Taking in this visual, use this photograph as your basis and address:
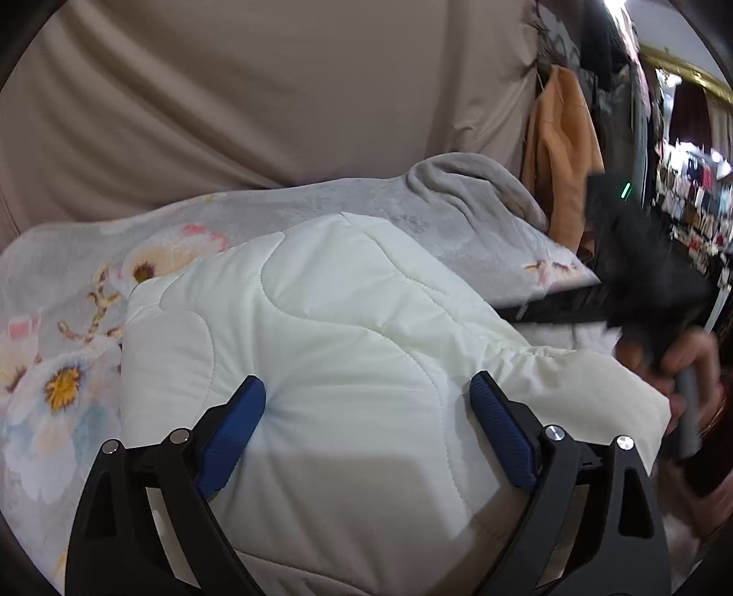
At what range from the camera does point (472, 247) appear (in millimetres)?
413

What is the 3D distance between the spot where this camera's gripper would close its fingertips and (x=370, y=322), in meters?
0.024

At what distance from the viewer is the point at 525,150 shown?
1.869 feet

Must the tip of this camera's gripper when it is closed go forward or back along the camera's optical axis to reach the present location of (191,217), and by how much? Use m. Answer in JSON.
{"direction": "forward", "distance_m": 0.246}

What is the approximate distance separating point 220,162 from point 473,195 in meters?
0.476

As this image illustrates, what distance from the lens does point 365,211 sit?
0.438 m

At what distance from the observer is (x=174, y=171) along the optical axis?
0.357 meters

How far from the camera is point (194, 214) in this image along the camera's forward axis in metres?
0.382

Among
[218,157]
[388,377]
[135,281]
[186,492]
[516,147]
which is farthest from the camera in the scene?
[516,147]

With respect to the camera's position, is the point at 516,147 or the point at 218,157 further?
the point at 516,147

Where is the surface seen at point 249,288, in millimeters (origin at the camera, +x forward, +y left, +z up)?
(149, 65, 6)

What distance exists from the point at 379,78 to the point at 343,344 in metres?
0.523

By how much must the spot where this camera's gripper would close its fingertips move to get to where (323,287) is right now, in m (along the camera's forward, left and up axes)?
(0.016, 0.022, 0.041)

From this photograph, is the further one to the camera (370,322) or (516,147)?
(516,147)

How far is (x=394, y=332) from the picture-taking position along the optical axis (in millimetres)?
130

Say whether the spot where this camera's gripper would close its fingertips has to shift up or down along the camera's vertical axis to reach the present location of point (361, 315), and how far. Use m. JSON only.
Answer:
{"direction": "up", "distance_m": 0.027}

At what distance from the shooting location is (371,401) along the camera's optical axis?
0.354 feet

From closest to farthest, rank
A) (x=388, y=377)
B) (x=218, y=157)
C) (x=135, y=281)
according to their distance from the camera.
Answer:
(x=388, y=377), (x=135, y=281), (x=218, y=157)

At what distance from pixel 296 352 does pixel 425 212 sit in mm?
408

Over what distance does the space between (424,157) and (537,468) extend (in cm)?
63.6

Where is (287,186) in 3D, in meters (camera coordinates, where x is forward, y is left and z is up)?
(0.500, 0.150, 0.218)

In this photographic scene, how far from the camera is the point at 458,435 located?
96mm

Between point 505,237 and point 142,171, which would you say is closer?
point 142,171

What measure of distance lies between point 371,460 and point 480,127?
2.218 feet

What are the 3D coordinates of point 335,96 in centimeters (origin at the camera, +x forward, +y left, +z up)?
(40.9, 5.4, 36.6)

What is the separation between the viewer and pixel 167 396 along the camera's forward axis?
0.107 meters

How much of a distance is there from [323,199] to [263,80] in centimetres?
24.1
